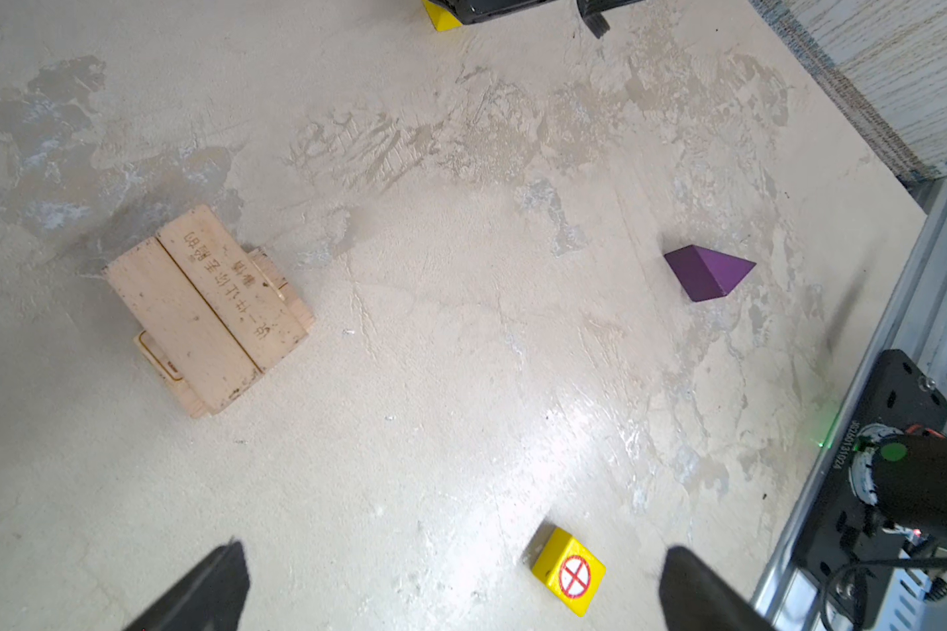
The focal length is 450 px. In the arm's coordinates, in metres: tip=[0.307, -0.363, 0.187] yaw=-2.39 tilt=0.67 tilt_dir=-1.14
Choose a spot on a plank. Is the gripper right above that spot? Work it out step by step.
Plank: at (149, 283)
Where the gripper would land: (376, 419)
Gap right in the picture ≈ -0.102 m
Gap up in the picture ≈ 0.064 m
Picture right, in the arm's axes = (cos(yaw), sin(yaw)) = (cos(-2.39), sin(-2.39)) = (-0.731, -0.683)
Picture up, in the arm's axes = (-sin(yaw), cos(yaw)) = (0.683, -0.731)
Move = gap right × picture right + gap up × picture up = -0.102 × (-0.731, -0.683) + 0.064 × (0.683, -0.731) = (0.118, 0.023) m
Target = tip + move = (0.307, -0.363) + (0.118, 0.023) = (0.425, -0.340) m
Length of the move = √(0.118² + 0.023²) = 0.120 m
Lined up (within 0.02 m)? 0.120 ≥ 0.02, so no
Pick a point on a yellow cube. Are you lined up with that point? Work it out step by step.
Yellow cube: at (569, 570)
Where the gripper would land: (376, 419)
Gap right in the picture ≈ 0.110 m
Gap up in the picture ≈ -0.080 m
Picture right, in the arm's axes = (cos(yaw), sin(yaw)) = (cos(-2.39), sin(-2.39)) = (-0.731, -0.683)
Picture up, in the arm's axes = (-sin(yaw), cos(yaw)) = (0.683, -0.731)
Move = gap right × picture right + gap up × picture up = 0.110 × (-0.731, -0.683) + (-0.080) × (0.683, -0.731) = (-0.135, -0.017) m
Target = tip + move = (0.307, -0.363) + (-0.135, -0.017) = (0.172, -0.380) m
Length of the move = √((-0.135)² + (-0.017)²) = 0.136 m
Lined up (within 0.02 m)? 0.136 ≥ 0.02, so no
